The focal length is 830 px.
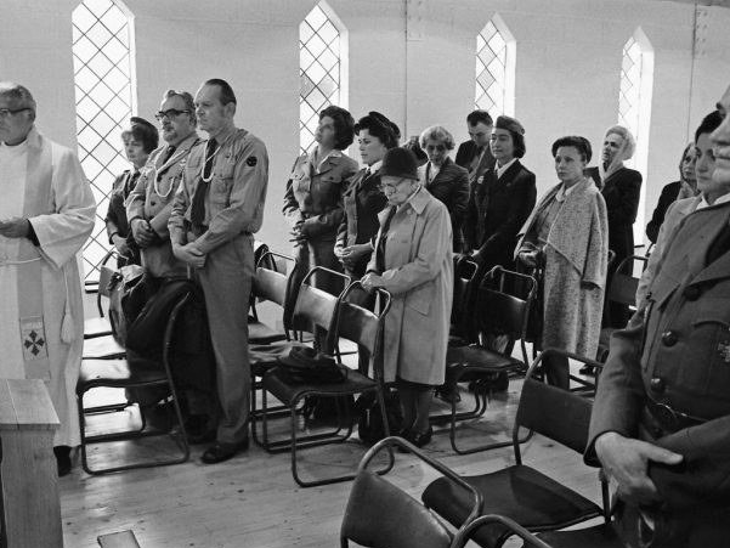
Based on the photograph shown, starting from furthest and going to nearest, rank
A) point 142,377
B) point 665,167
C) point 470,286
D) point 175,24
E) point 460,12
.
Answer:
point 665,167
point 460,12
point 175,24
point 470,286
point 142,377

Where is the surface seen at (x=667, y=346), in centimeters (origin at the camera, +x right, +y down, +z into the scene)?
(56, 13, 156)

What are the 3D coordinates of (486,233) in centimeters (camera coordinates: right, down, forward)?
(74, -24, 511)

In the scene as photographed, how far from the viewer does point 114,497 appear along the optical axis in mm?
3526

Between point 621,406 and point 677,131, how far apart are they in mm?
8074

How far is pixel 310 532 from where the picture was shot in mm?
3208

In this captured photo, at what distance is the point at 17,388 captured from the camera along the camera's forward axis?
1786 mm

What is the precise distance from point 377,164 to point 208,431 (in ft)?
5.86

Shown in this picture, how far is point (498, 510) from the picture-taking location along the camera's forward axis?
95.0 inches

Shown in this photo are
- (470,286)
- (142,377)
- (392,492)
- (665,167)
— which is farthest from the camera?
(665,167)

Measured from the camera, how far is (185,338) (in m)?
3.93

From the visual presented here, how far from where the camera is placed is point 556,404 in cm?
263

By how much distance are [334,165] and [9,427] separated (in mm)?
3656

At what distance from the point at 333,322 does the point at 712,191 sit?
71.7 inches

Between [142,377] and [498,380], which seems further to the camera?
[498,380]

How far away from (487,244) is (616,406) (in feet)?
10.8

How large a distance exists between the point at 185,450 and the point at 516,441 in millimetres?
1834

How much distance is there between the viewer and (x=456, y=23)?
7.34 m

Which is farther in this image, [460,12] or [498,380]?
[460,12]

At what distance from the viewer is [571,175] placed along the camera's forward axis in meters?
4.50

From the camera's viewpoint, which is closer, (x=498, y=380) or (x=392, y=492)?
(x=392, y=492)

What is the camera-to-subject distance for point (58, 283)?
3692mm

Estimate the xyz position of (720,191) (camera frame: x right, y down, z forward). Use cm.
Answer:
(111, -26, 264)
